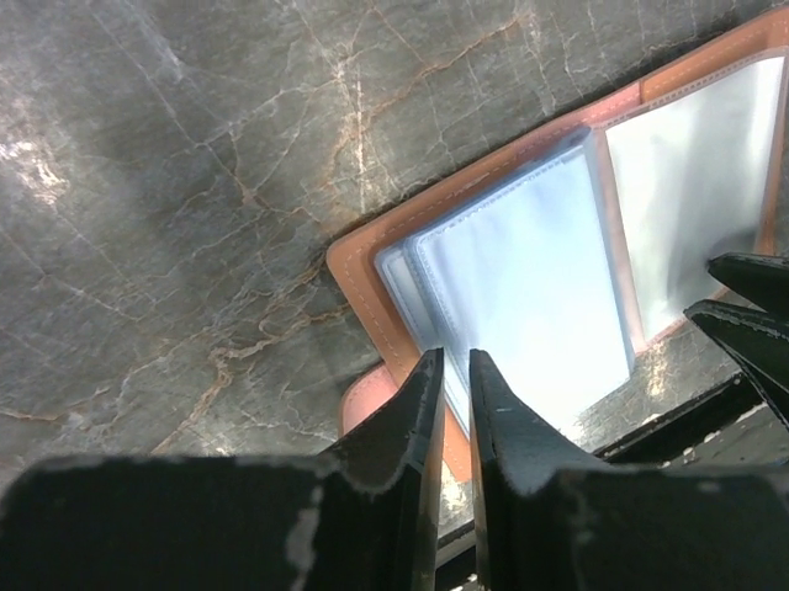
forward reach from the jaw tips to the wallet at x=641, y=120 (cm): 6
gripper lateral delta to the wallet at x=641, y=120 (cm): right by 6
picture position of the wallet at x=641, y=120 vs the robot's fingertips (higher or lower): higher
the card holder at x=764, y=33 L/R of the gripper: right
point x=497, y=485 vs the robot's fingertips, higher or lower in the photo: lower
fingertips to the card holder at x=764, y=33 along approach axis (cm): 9
